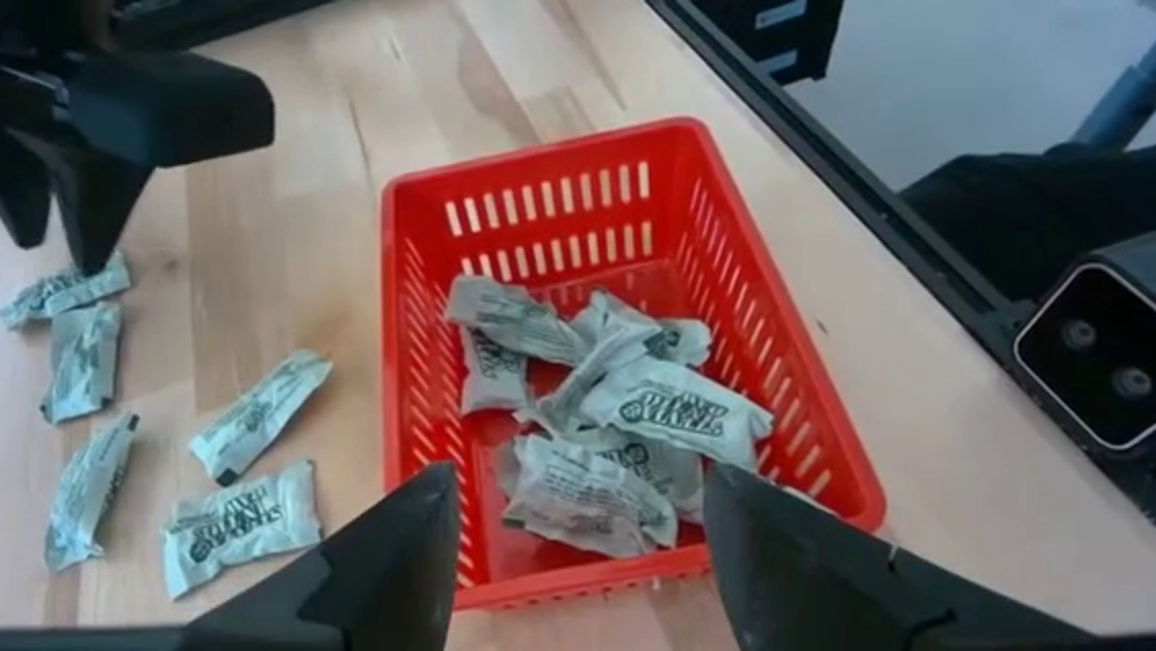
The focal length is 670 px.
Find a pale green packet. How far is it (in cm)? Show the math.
Pixel: (95, 471)
Opposite edges: (67, 565), (106, 427)
Apparent size = √((106 − 67)² + (565 − 427)²) = 143 px
Real size ≈ 5.0 cm
Distance from the camera = focal length × real size ÷ apparent size = 670 × 5.0 ÷ 143 = 23.4 cm
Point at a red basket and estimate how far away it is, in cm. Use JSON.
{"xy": [610, 212], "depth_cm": 24.5}
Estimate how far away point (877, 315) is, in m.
0.24
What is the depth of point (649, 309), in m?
0.25
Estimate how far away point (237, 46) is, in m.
0.42
